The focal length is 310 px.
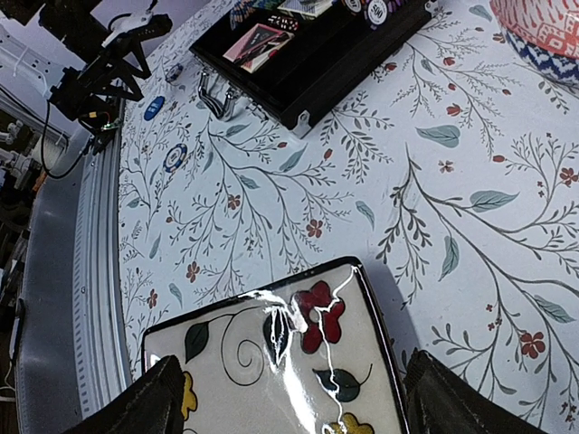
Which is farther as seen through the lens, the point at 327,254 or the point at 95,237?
the point at 95,237

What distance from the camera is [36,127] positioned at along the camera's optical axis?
2.345 ft

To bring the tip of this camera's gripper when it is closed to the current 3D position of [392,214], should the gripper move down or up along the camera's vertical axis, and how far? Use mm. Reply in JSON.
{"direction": "up", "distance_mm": 53}

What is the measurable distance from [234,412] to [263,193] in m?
0.175

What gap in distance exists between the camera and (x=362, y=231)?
202 mm

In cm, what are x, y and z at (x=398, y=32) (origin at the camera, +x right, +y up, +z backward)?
(9.7, 16.6, -23.4)

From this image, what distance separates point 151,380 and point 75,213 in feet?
1.815

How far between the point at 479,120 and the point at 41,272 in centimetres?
76.6

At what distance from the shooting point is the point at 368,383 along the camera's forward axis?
0.148 metres

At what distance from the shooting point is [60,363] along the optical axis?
13.53 inches

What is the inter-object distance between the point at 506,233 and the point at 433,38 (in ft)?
0.627

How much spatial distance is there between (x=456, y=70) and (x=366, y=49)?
0.255ft

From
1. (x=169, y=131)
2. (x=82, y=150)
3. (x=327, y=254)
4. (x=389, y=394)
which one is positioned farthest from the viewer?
(x=82, y=150)

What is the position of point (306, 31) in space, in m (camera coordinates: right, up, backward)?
(0.016, 0.198, -0.292)

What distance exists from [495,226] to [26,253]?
0.969 metres

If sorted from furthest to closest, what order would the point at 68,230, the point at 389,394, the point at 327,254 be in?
the point at 68,230 → the point at 327,254 → the point at 389,394

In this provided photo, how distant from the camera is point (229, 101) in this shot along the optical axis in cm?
30.4

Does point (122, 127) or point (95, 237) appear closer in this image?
point (95, 237)

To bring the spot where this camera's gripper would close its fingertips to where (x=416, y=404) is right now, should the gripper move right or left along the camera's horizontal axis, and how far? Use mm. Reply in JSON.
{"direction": "right", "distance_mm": 40}

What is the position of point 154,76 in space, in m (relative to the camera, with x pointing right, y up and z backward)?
(-0.276, 0.280, -0.536)

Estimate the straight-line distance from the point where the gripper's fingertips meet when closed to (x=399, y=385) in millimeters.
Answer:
80

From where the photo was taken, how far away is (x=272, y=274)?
225mm

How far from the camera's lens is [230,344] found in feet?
0.672

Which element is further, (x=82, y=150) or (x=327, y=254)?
(x=82, y=150)

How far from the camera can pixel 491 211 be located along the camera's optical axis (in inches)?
6.37

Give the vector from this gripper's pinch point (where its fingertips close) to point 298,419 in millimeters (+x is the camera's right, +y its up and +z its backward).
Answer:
(3, -75, -69)

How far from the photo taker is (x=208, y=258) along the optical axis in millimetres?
264
